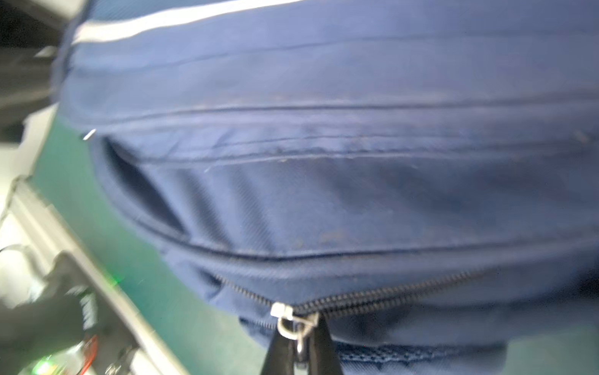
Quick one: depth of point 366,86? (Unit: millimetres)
I'd estimate 68 millimetres.
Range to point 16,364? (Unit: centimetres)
The camera is 24.5 centimetres from point 16,364.
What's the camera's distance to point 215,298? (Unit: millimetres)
Roughly 96 millimetres from the viewpoint.
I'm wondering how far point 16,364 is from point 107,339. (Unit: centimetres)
I get 7.6 centimetres.
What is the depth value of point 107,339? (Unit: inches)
The camera is 11.8 inches from point 107,339.
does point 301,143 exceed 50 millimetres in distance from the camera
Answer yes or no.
yes
